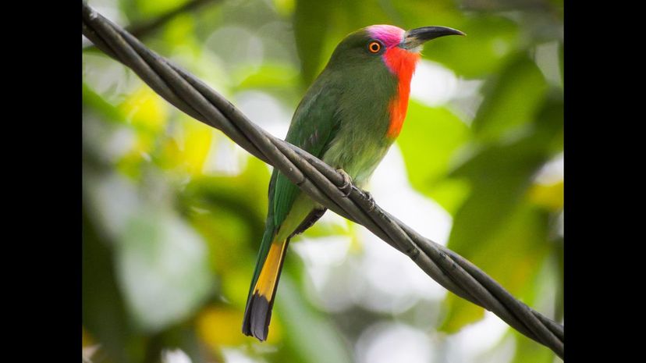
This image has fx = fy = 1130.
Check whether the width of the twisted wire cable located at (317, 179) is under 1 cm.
no
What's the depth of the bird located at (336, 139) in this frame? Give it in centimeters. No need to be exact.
90 cm
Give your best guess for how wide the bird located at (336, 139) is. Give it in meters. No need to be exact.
0.08 m
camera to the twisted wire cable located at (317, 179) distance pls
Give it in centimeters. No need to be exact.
73 cm
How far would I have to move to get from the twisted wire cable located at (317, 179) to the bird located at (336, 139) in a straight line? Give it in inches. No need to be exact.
7 in
